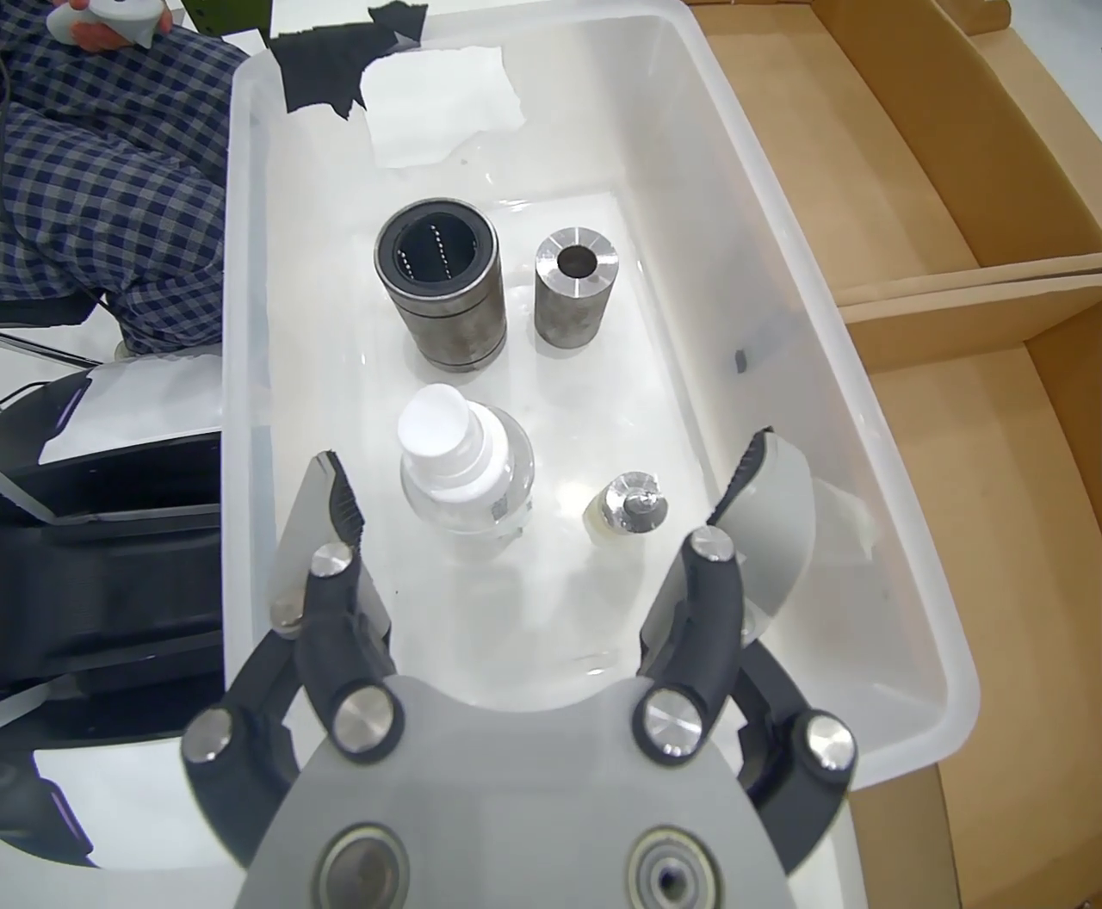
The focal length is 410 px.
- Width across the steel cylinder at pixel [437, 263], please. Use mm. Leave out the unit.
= 47
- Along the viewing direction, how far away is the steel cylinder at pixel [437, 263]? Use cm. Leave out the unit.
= 19.6
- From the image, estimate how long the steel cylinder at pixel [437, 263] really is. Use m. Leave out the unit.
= 0.080
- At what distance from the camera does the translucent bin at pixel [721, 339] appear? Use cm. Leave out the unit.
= 18.3
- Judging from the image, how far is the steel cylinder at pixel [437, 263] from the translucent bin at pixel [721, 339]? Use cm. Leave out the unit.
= 13.7
